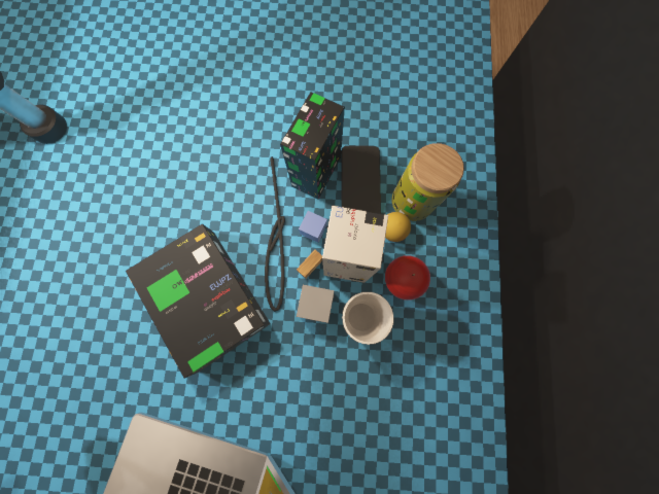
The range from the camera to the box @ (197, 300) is 52.5 centimetres.
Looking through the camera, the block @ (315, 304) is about 53.1 centimetres away.
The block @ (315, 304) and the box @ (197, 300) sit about 19.2 centimetres from each other.
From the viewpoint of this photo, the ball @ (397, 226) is 55.8 centimetres away.
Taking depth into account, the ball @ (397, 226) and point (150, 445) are 54.1 centimetres apart.
